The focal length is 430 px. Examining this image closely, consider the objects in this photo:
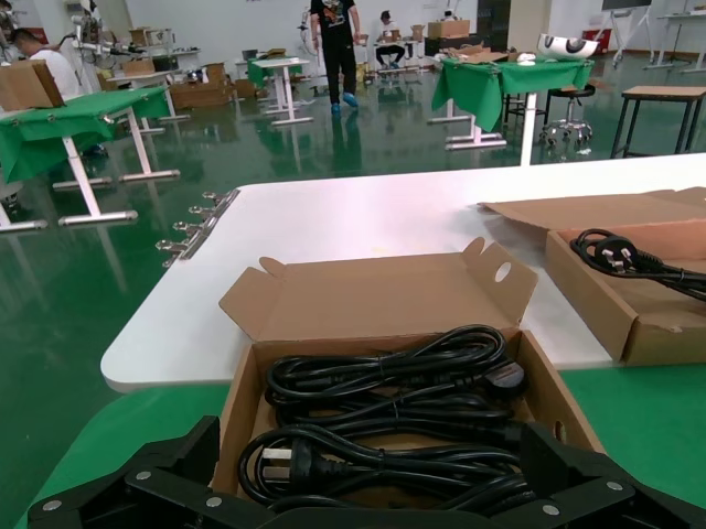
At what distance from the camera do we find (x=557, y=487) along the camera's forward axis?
117mm

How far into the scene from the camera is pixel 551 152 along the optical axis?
10.707 feet

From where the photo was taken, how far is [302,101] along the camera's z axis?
5.77 m

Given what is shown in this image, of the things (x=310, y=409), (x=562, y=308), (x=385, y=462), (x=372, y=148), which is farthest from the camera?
(x=372, y=148)

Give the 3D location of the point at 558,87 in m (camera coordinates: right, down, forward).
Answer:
(1.207, -1.010, 2.481)

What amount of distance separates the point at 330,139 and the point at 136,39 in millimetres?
3486

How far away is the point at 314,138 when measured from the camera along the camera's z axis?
4450 mm

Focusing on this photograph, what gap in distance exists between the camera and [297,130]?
481.9cm

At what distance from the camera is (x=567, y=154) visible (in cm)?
320.1

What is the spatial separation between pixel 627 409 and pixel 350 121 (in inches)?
196.05

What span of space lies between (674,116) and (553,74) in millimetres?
2309

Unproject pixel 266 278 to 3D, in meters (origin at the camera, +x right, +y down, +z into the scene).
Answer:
(-0.096, 0.019, 0.497)

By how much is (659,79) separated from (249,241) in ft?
19.79

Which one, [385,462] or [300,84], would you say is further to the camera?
[300,84]

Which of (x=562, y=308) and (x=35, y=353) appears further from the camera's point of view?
(x=35, y=353)

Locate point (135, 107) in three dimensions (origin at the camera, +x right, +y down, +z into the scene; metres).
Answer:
(-1.613, -1.160, 3.218)

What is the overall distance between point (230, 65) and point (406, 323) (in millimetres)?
6887

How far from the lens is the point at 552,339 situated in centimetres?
41.3

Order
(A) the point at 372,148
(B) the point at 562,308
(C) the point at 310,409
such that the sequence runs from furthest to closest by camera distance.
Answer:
1. (A) the point at 372,148
2. (B) the point at 562,308
3. (C) the point at 310,409

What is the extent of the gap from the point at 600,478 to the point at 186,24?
7353mm

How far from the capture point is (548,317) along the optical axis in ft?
1.46

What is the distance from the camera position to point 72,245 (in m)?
2.62

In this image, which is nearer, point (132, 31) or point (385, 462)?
point (385, 462)
